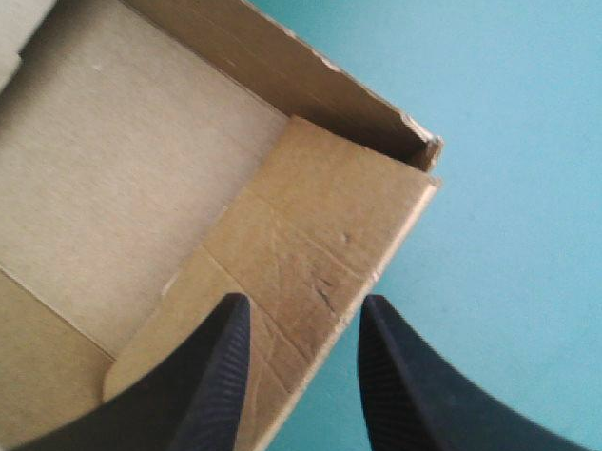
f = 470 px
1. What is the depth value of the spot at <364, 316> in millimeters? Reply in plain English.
About 110 millimetres.
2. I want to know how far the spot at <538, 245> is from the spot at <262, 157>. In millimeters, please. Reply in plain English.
168 millimetres or so.
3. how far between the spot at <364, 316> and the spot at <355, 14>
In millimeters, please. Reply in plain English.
226 millimetres
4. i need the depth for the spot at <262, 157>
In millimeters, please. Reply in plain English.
That's 276 millimetres.
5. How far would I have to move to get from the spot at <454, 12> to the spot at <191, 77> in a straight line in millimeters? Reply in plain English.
About 161 millimetres apart.
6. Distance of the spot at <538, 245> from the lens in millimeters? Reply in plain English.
About 276 millimetres from the camera.
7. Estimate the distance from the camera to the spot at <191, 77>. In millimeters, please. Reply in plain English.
278 millimetres, roughly.
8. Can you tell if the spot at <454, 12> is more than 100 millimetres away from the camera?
yes
